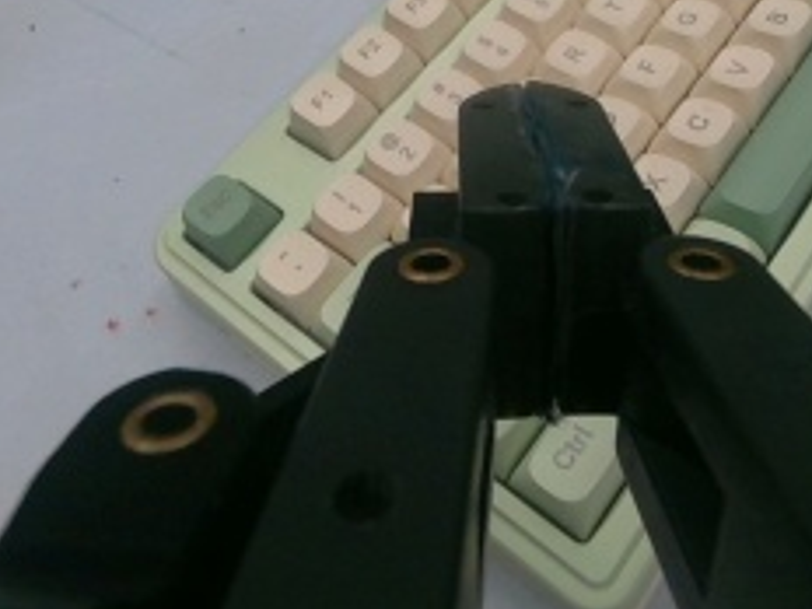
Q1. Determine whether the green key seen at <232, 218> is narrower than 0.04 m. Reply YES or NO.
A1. YES.

